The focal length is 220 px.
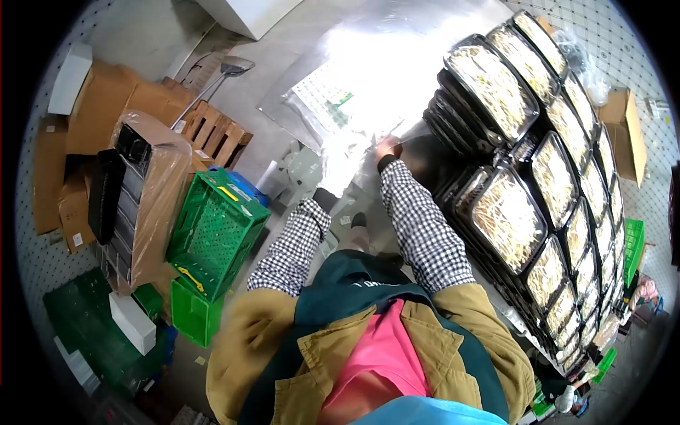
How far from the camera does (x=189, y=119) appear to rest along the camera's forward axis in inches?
45.85

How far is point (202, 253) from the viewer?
1129 mm

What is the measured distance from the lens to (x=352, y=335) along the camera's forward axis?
219 mm

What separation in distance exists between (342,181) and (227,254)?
3.402 feet

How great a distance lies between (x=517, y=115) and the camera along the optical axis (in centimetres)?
26.2

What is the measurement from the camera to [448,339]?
0.586ft

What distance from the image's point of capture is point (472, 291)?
24.7 centimetres

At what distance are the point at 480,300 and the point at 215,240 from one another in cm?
131.4

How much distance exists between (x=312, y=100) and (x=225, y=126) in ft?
3.35

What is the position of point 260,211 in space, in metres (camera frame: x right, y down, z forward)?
(-0.432, -0.017, 0.975)

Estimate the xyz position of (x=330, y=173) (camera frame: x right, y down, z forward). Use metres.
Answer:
(-0.042, -0.082, 0.426)

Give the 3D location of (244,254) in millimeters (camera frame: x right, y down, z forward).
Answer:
(-568, 207, 1053)

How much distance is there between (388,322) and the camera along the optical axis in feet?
0.79

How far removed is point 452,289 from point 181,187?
105.6 centimetres

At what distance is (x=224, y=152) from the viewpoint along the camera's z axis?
121.8 centimetres

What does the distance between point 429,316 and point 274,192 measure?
132.6cm

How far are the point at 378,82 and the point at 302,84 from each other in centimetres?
21.4

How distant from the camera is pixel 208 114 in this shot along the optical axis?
3.852ft
